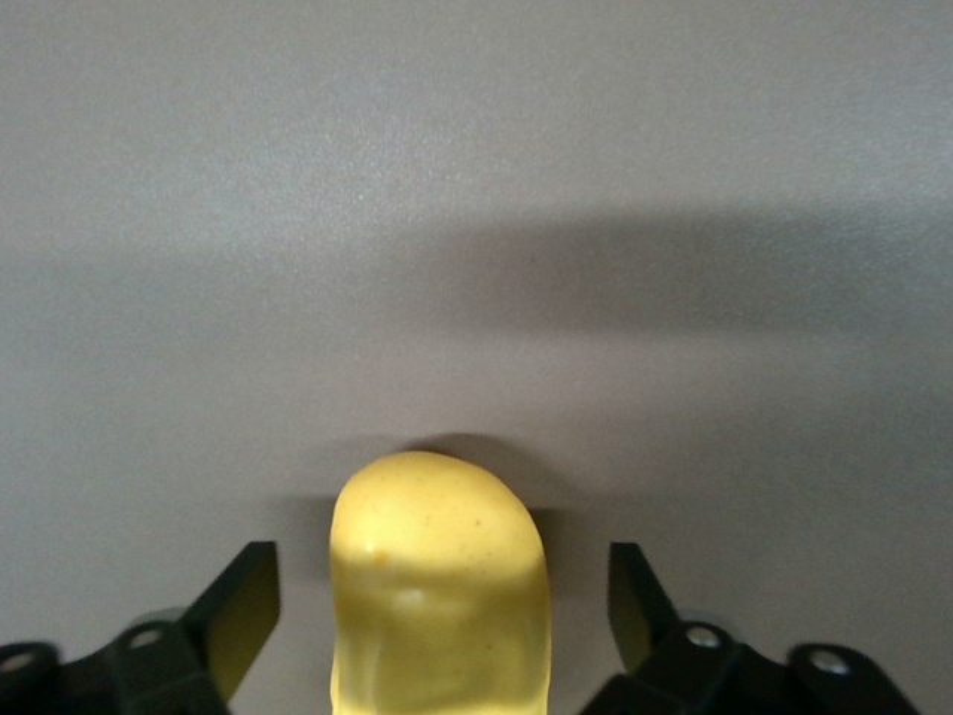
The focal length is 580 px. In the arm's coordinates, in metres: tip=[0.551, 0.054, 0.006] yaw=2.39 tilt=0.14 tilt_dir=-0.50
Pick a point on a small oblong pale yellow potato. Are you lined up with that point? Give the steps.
Small oblong pale yellow potato: at (438, 562)
Going straight down, the gripper lands at: (444, 582)
Offset right in the image: about 0.005 m
Offset up in the image: about 0.018 m
Image right, in the arm's axes = (cos(yaw), sin(yaw)) = (cos(2.39), sin(2.39)) = (-0.731, 0.683)
Image up, in the arm's axes = (-sin(yaw), cos(yaw)) = (-0.683, -0.731)
Move = offset right * image right + offset up * image up = 0.005 * (-0.731, 0.683) + 0.018 * (-0.683, -0.731) = (-0.016, -0.010) m
New position = tip + move = (0.551, 0.054) + (-0.016, -0.010) = (0.535, 0.044) m
Distance to move = sqrt((-0.016)^2 + (-0.010)^2) = 0.019 m
Lined up (within 0.02 m)? 0.019 < 0.02, so yes
